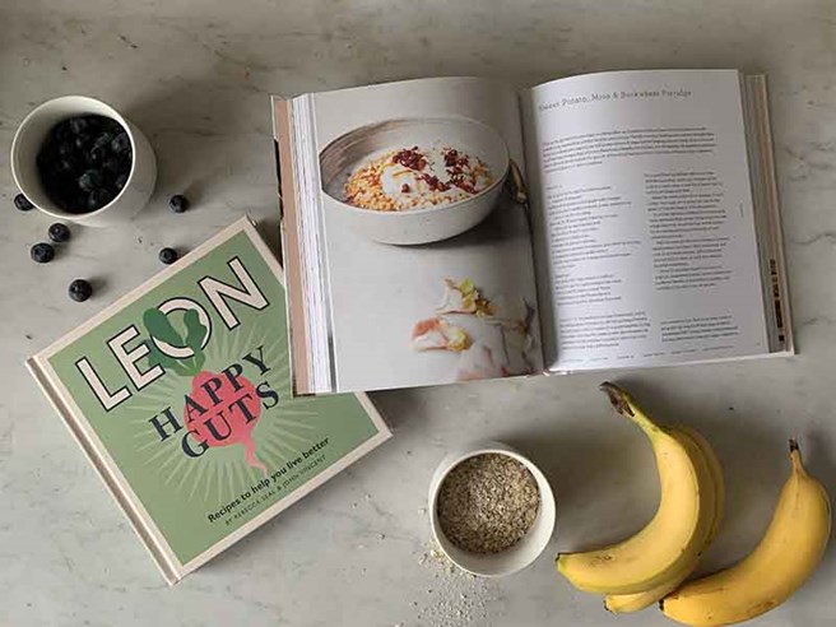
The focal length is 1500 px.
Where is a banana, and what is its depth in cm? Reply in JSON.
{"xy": [659, 533], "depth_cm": 111.6}
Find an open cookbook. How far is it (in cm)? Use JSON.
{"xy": [529, 227], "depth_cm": 109.6}
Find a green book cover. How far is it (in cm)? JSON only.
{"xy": [201, 404], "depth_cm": 113.5}
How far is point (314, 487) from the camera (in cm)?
113.4
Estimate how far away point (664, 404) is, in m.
1.151
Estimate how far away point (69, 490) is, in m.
1.149
